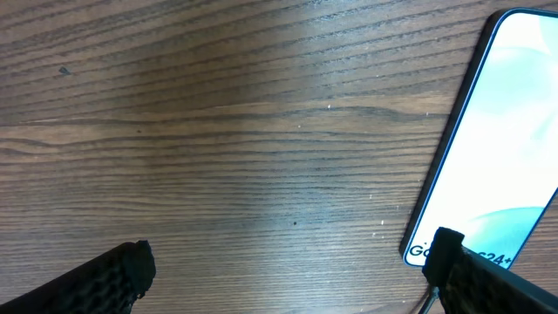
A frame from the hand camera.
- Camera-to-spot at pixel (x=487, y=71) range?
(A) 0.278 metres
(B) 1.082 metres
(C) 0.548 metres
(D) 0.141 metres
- (D)
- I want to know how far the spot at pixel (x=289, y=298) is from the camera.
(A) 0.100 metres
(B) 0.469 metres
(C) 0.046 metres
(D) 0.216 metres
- (D)
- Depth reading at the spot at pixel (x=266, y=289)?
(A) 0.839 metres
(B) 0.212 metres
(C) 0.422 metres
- (B)
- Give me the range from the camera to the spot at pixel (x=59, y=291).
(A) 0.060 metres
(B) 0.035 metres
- (A)
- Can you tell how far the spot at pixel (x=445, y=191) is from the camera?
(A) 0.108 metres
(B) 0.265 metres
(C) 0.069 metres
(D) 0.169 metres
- (D)
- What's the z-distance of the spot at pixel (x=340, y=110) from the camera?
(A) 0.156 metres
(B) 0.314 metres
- (A)
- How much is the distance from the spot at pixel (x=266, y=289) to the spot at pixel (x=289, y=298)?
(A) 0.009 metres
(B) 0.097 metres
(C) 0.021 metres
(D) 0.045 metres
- (C)
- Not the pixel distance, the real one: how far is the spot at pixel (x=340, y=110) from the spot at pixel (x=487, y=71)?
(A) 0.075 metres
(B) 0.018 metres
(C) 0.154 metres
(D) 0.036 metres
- (A)
